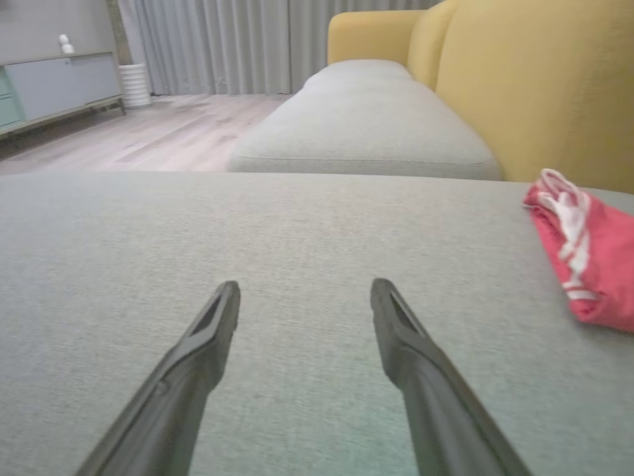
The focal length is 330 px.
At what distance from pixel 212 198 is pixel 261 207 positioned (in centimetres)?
6.5

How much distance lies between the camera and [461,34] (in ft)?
3.89

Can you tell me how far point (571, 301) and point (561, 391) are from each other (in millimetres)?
66

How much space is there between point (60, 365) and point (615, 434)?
0.31 m

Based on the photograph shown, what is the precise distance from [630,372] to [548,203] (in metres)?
0.17

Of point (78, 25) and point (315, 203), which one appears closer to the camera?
point (315, 203)

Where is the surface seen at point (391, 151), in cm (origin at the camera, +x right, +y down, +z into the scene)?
(14.4, -16.7, 65.2)

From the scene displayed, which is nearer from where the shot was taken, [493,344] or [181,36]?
[493,344]

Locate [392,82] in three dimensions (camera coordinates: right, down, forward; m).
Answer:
(0.304, -0.628, 1.379)

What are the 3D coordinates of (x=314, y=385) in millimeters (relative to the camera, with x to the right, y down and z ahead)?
(-2, 80, 172)

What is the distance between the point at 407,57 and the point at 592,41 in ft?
7.87

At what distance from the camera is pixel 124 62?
3.15 meters

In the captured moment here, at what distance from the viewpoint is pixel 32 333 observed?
0.20 m

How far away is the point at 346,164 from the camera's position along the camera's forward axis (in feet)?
2.13

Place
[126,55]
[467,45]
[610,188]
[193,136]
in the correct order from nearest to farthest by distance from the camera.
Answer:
1. [610,188]
2. [467,45]
3. [193,136]
4. [126,55]

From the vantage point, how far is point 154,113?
9.830 ft

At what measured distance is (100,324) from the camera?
8.06 inches

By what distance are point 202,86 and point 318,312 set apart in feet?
13.90

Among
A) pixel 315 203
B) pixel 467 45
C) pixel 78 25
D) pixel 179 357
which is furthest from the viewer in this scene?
pixel 78 25

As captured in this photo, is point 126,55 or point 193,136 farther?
point 126,55

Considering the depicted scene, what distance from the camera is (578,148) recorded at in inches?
20.96

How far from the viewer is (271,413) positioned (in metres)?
0.16

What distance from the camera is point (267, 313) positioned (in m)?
0.21
